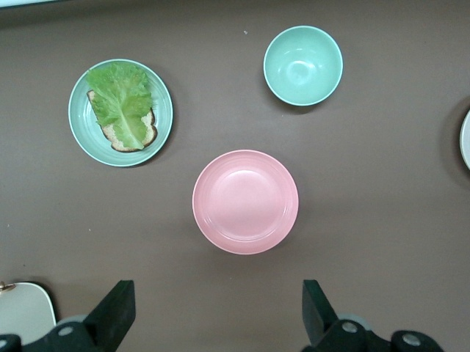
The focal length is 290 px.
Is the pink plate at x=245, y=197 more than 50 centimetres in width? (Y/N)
N
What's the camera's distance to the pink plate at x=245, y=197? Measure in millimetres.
553
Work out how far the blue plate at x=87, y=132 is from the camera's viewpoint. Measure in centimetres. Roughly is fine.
54
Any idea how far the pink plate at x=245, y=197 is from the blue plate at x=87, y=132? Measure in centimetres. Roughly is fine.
33
